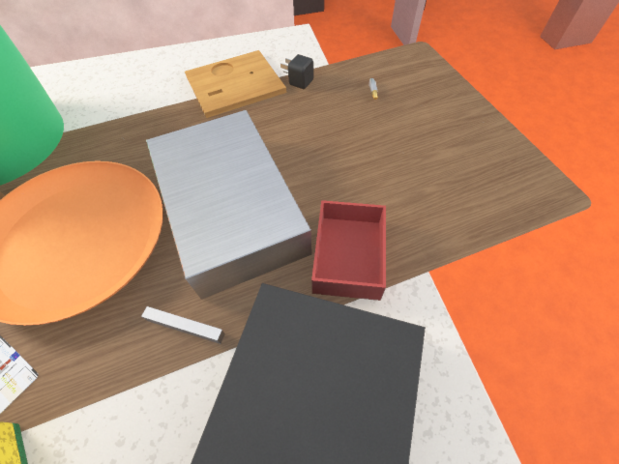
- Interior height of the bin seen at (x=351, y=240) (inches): 1
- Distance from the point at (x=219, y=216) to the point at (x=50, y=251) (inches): 7
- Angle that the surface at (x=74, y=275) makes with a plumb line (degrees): 90
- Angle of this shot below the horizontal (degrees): 58
